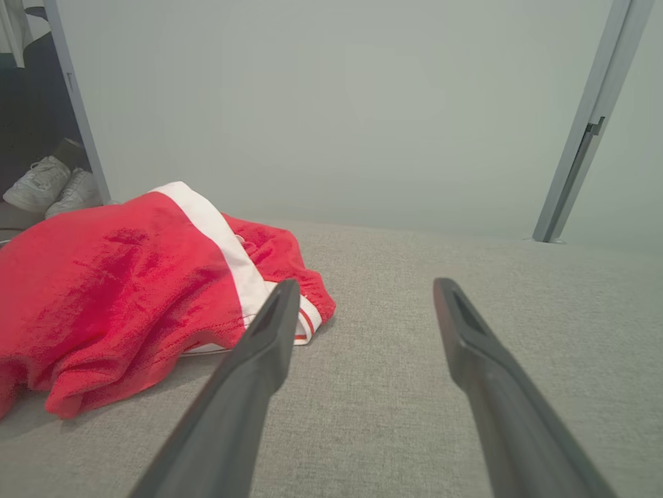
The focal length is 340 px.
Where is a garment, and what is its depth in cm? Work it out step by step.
Pixel: (129, 284)
Edges: (81, 210), (138, 391)
Size in pixels = sqrt((138 - 81)^2 + (391 - 210)^2) = 190 px
Physical size ≈ 12.7 cm
Distance from the camera = focal length * physical size / size in pixels = 340 * 12.7 / 190 = 22.7 cm
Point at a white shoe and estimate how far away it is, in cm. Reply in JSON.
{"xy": [34, 191], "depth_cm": 104.6}
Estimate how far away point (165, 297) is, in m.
0.21
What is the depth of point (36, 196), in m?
1.05
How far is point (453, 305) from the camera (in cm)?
8.8
